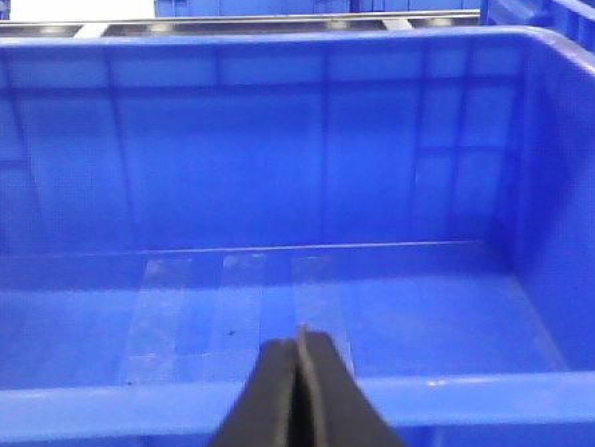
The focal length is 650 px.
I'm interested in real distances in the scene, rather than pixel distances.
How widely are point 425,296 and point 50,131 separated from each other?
26.5 cm

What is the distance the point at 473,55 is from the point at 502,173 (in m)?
0.084

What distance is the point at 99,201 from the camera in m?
0.449

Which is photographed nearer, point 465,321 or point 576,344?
point 576,344

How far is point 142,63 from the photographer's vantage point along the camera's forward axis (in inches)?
15.80

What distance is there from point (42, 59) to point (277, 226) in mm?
186

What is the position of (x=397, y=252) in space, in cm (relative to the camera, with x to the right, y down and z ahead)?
(7.1, 2.0, 46.6)

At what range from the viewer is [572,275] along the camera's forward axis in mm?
361

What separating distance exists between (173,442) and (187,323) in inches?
10.15

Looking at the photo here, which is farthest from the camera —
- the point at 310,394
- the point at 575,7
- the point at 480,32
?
the point at 575,7

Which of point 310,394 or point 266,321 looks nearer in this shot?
point 310,394

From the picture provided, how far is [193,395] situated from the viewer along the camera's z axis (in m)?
0.153

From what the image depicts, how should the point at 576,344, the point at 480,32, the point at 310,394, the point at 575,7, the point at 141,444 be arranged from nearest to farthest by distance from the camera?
1. the point at 310,394
2. the point at 141,444
3. the point at 576,344
4. the point at 480,32
5. the point at 575,7

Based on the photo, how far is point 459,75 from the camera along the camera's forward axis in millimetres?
414

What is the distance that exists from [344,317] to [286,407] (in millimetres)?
324

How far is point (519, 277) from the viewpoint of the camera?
431mm

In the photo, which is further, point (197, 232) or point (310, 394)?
point (197, 232)

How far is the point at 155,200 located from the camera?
45.0 centimetres

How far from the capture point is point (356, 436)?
0.082m

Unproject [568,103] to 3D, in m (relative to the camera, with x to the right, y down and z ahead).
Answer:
(0.149, -0.066, 0.360)

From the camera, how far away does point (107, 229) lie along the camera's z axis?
461 mm

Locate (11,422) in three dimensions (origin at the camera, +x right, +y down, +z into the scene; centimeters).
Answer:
(-6.4, 4.4, 14.8)

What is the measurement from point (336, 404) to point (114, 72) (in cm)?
35.6
